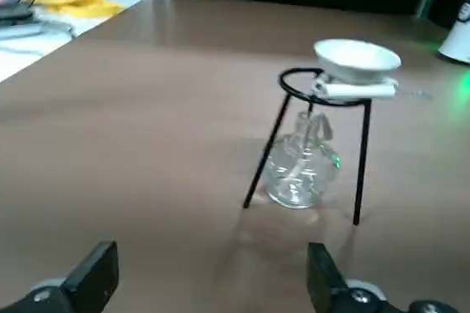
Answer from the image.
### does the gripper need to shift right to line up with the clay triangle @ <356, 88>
Yes

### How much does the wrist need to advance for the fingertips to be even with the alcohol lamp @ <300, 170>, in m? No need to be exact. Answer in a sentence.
The remaining forward travel before the fingers are even with the alcohol lamp @ <300, 170> is 0.16 m.

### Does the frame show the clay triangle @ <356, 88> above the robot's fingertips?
Yes.

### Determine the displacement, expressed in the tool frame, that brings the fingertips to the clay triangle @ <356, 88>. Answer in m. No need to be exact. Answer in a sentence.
The fingertips will meet the clay triangle @ <356, 88> after a gripper-frame move of 0.10 m to the right, 0.08 m up and 0.11 m forward.

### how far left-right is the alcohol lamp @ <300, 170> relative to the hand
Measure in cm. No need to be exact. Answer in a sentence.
To be in line with the alcohol lamp @ <300, 170>, the fingertips should slide 7 cm to the right.

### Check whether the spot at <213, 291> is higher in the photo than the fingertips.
No.

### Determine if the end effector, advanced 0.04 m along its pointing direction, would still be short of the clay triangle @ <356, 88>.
Yes

